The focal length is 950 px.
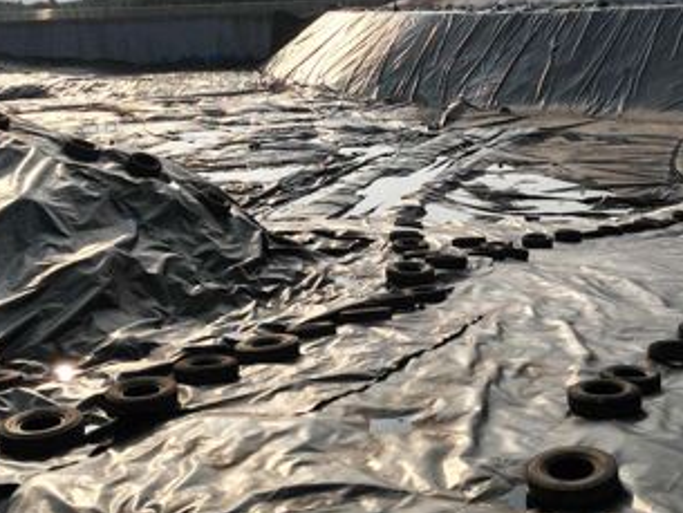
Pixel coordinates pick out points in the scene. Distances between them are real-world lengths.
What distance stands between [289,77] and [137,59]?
1365cm

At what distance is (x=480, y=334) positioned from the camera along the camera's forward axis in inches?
270

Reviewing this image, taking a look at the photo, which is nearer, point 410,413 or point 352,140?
point 410,413

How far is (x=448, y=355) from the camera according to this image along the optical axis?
644 centimetres

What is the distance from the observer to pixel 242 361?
6.64m

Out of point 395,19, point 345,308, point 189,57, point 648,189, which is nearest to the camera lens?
point 345,308

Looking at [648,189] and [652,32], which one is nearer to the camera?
[648,189]

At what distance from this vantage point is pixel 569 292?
7.91 metres

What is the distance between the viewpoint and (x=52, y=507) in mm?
4734

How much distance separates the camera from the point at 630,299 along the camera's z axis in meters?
7.74

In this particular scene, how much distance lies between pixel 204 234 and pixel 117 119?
15054 mm

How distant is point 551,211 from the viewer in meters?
12.7

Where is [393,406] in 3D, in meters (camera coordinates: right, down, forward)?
(0.30, 0.88, 5.67)

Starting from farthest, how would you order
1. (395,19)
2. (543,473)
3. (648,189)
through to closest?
(395,19)
(648,189)
(543,473)

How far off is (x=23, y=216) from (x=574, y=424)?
16.0ft

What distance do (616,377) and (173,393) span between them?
103 inches

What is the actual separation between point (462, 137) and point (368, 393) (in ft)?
45.5

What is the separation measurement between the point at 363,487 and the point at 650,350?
2494 mm

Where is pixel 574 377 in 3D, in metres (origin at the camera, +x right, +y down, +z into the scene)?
(1.46, 0.75, 5.99)

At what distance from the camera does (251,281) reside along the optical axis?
877 cm

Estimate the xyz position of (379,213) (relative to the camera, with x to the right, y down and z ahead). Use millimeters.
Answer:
(514, -580, 12752)

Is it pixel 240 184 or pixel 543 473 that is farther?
pixel 240 184

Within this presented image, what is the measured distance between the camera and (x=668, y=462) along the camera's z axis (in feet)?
14.9
